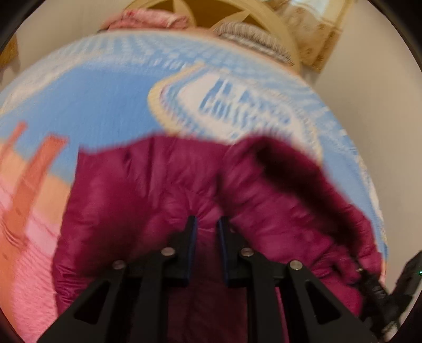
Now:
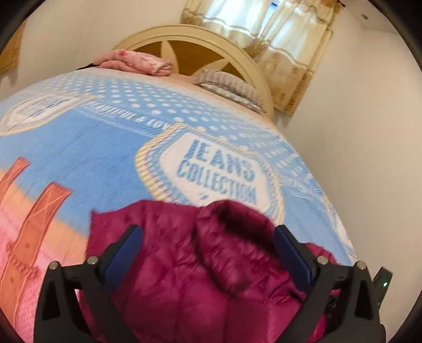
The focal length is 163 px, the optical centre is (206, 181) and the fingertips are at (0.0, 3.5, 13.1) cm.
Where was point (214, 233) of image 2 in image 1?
[248, 176]
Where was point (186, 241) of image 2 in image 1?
[210, 188]
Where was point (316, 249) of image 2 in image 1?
[357, 214]
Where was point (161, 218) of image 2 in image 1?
[174, 156]
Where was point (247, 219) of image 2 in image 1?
[292, 162]
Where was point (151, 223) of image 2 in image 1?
[160, 162]
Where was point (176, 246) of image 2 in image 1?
[195, 196]
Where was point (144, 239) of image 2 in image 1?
[150, 181]
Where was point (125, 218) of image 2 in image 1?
[124, 155]
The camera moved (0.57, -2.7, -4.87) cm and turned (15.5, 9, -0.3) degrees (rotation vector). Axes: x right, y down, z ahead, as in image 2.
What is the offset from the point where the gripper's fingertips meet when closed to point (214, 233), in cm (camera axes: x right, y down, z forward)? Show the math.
In image 1: (248, 176)
Lens distortion: too large to triangulate
Depth: about 17.0 cm
Right of the camera: about 0.8 cm
Down from the camera: about 5.6 cm
Offset = (right, down, depth) - fingertips = (0.8, 5.6, 17.0) - (0.0, 3.5, 13.1) = (0.8, 2.1, 3.9) cm
Would the fingertips close on that exact spot? no
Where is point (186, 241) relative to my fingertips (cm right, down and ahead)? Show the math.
In image 1: (210, 188)
Lens distortion: small
Corrected for the turn = (210, 188) rotated by (-15.5, -9, 0.3) degrees = (183, 234)
Parallax in y = 234 - 241 = -7 px, too small to triangulate
Depth: about 16.5 cm
Right of the camera: about -2.2 cm
Down from the camera: about 6.4 cm
Offset = (right, down, depth) - fingertips = (-2.2, 6.4, 16.5) - (0.0, 3.5, 13.1) = (-2.2, 2.9, 3.4) cm
Would the fingertips close on that exact spot? no
